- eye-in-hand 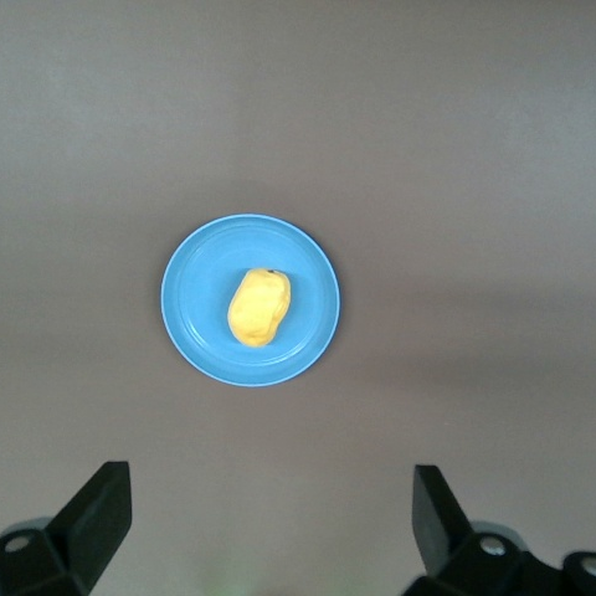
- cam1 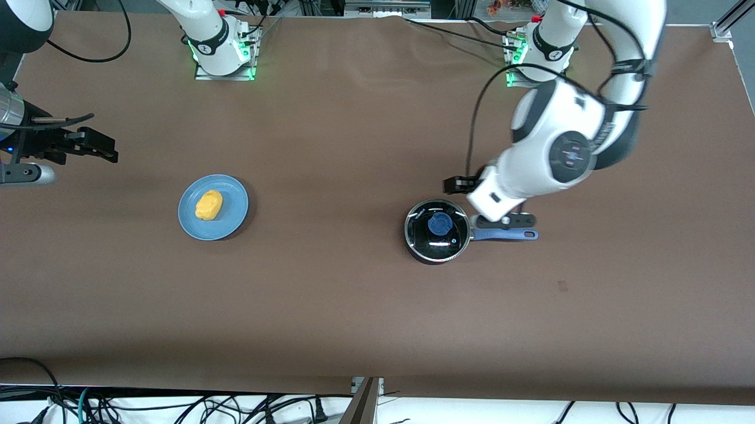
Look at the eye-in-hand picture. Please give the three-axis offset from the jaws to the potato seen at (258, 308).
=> Left: 38 millimetres, up: 10 millimetres, forward: 350 millimetres.
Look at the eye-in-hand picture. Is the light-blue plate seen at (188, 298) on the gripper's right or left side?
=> Left.
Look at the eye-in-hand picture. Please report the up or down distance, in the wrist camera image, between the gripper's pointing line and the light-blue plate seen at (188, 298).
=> Up: 16 millimetres.
